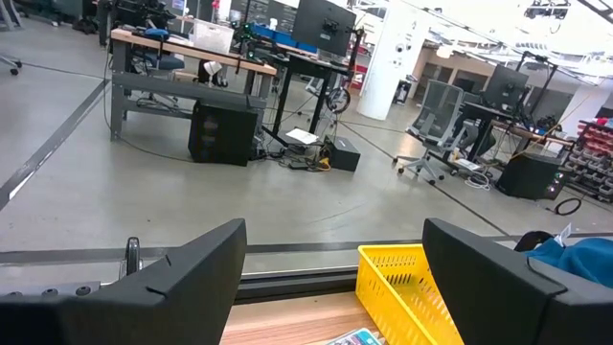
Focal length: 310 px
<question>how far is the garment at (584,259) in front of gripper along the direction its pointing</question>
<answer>~232 mm</answer>
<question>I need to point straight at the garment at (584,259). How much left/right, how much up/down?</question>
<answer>right by 336 mm, down by 175 mm</answer>
